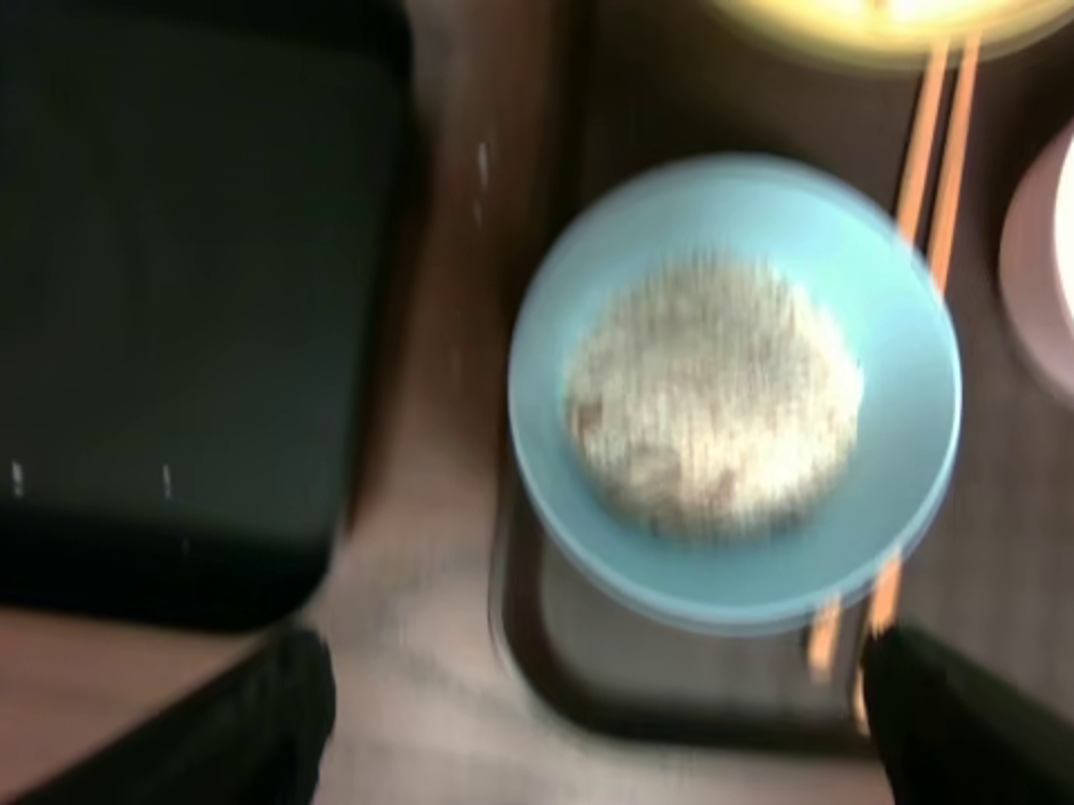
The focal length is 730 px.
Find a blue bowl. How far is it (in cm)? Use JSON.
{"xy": [764, 209], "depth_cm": 23.2}
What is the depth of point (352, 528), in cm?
23.3
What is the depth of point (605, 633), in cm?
23.4
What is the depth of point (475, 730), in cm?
23.3
